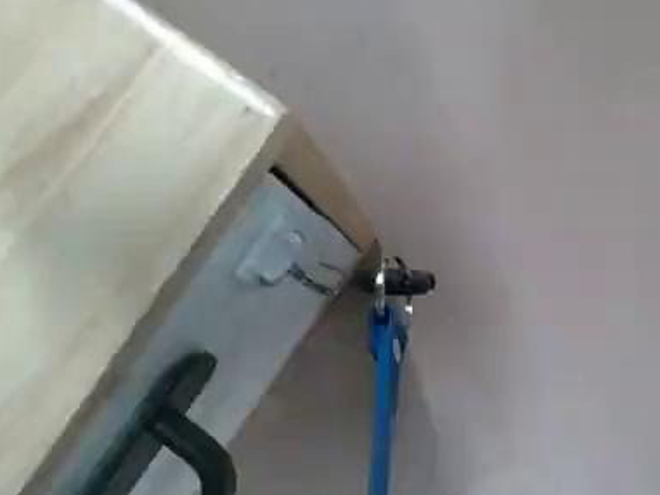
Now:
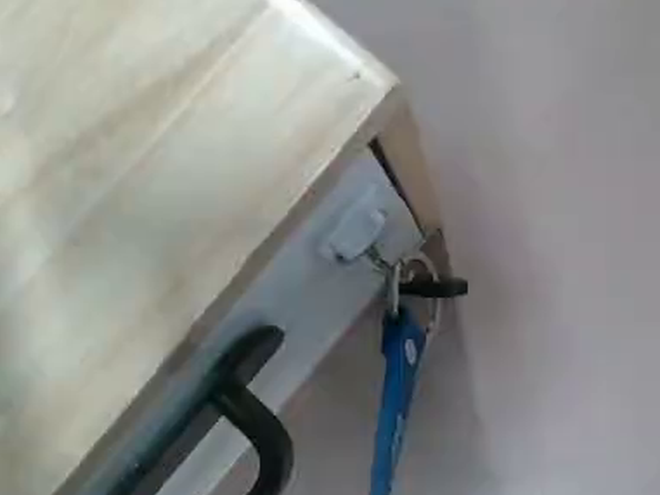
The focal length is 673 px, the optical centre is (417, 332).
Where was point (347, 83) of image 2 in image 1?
[239, 117]
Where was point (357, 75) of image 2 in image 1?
[248, 108]
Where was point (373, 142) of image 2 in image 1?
[274, 170]
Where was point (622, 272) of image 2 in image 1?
[563, 269]
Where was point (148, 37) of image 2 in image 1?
[44, 87]
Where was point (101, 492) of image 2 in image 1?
out of view
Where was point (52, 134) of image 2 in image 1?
out of view
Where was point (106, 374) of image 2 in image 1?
[31, 414]
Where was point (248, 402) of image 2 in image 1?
[188, 429]
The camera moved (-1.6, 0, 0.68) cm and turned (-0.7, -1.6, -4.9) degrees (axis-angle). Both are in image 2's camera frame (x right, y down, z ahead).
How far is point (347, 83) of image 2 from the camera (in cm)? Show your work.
Match in image 1: (239, 117)
Lens distortion: small
Corrected for the turn = (239, 117) rotated by (0.7, 1.6, 4.9) degrees = (278, 96)
Parallax in x = 278 - 347 = -69 px
Pixels from centre = 278 - 417 = -139 px
Depth = (focal length * move right - pixels from centre * move ahead) / parallax = (673 * (-1.6) - (-139) * 0.68) / (-69) = (-1076.8 - (-94.52)) / (-69) = -982.28 / (-69) = 14.2 cm
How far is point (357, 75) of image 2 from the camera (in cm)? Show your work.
Match in image 1: (248, 108)
Lens distortion: small
Corrected for the turn = (248, 108) rotated by (0.7, 1.6, 4.9) degrees = (287, 87)
Parallax in x = 287 - 357 = -70 px
Pixels from centre = 287 - 417 = -130 px
Depth = (focal length * move right - pixels from centre * move ahead) / parallax = (673 * (-1.6) - (-130) * 0.68) / (-70) = (-1076.8 - (-88.4)) / (-70) = -988.4 / (-70) = 14.1 cm
